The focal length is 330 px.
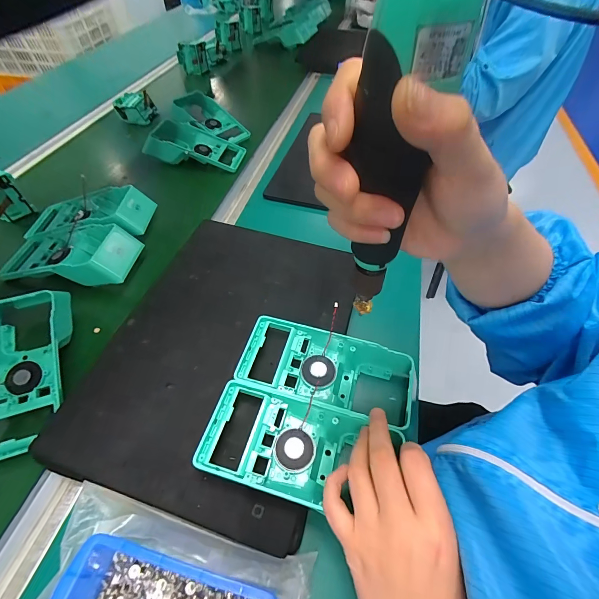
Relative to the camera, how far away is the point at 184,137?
662 millimetres

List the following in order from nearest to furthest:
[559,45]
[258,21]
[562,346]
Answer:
[562,346]
[559,45]
[258,21]

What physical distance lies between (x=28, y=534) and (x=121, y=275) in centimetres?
27.8

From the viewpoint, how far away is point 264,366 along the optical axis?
0.343 m

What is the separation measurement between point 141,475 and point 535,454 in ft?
1.014

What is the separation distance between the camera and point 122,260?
0.436 metres

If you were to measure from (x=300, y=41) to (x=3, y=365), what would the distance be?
3.881 feet

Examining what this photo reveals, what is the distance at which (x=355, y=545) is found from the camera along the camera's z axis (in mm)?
229

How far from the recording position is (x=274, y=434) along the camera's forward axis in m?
0.295

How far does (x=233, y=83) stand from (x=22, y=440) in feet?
3.543

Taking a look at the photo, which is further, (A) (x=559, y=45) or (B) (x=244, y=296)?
(A) (x=559, y=45)

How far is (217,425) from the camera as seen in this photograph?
0.292m

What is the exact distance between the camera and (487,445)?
239 millimetres

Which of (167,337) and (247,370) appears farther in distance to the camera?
(167,337)

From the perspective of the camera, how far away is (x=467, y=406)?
1.613 feet

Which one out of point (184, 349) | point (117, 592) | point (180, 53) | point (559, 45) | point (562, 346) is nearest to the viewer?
point (117, 592)

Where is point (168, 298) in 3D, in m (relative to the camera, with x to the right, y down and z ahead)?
(-0.160, -0.001, 0.399)

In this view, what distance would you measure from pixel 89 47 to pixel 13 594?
7.337 ft

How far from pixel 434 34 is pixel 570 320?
25.6 centimetres

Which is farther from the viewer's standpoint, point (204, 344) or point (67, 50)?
point (67, 50)

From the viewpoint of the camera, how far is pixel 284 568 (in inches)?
10.34

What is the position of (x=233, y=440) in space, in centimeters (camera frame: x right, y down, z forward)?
(-6.1, 13.0, 30.1)

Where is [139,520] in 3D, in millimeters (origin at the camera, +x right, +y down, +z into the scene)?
(-134, 185, 273)
